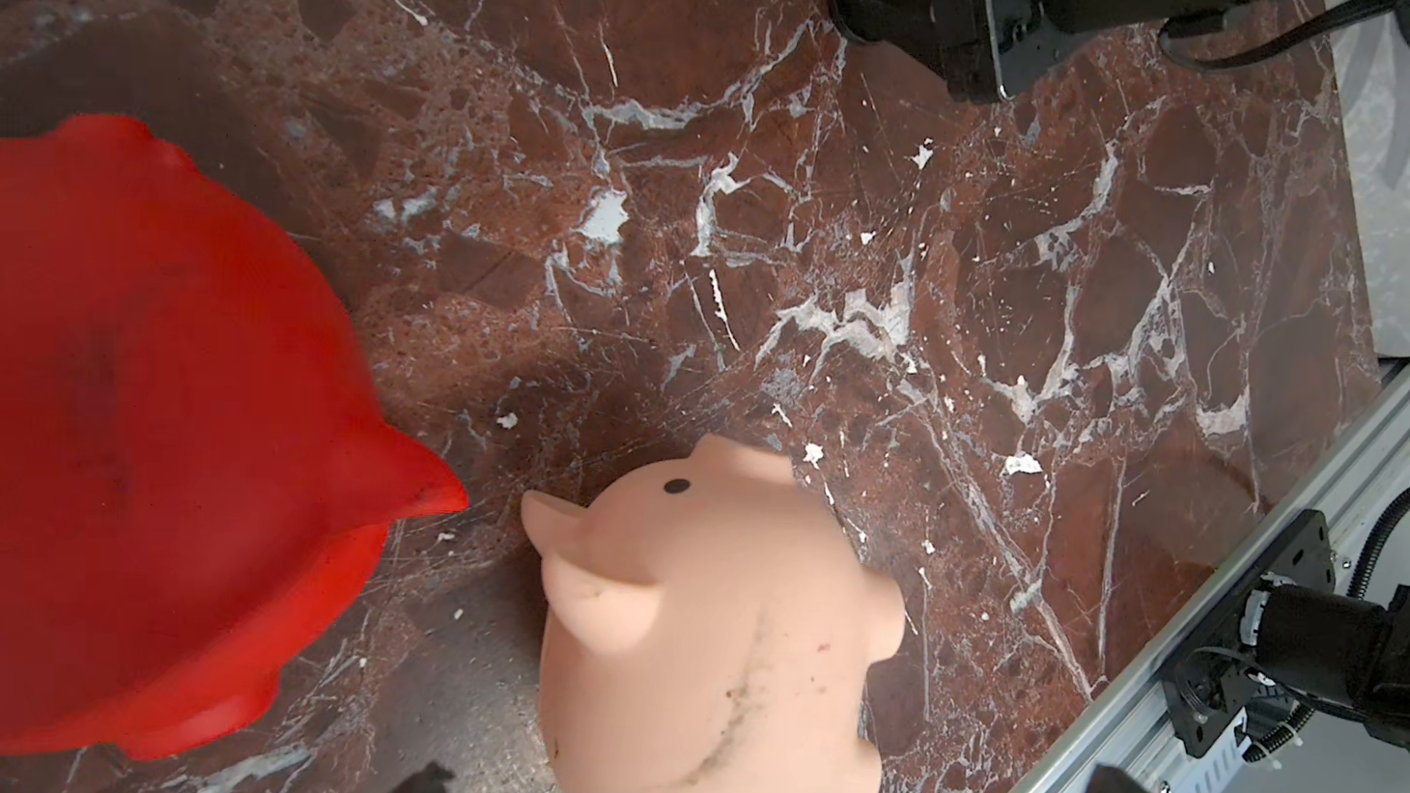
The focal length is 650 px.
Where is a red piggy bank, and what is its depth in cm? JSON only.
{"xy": [69, 461], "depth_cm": 10.9}
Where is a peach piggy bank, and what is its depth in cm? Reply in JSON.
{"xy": [713, 682], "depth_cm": 16.5}
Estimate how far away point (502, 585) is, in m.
0.231
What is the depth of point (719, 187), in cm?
26.1
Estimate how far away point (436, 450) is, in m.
0.219
